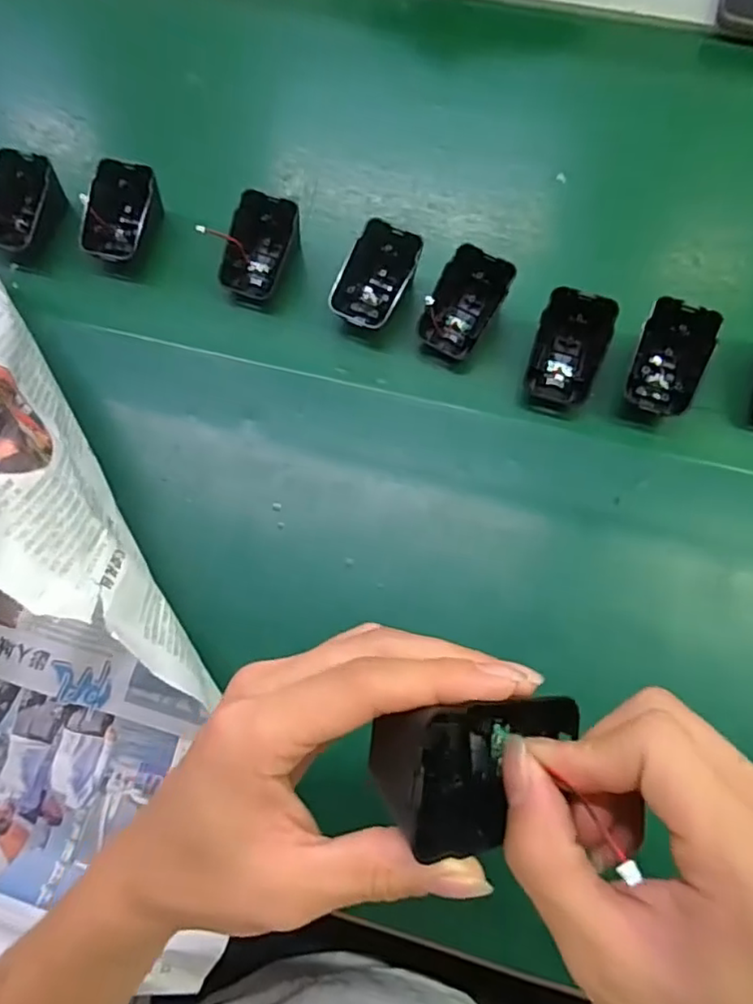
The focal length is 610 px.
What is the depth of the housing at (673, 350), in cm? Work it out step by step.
Edge pixels: (688, 303), (651, 416)
Actual size: about 7.6 cm
Size in the image = sqrt((688 - 651)^2 + (416 - 303)^2) = 119 px
Distance from the camera = focal length * actual size / size in the image = 610 * 7.6 / 119 = 39.0 cm
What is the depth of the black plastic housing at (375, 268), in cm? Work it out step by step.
Edge pixels: (402, 229), (353, 327)
Actual size: about 7.5 cm
Size in the image = sqrt((402 - 353)^2 + (327 - 229)^2) = 110 px
Distance from the camera = focal length * actual size / size in the image = 610 * 7.5 / 110 = 41.6 cm
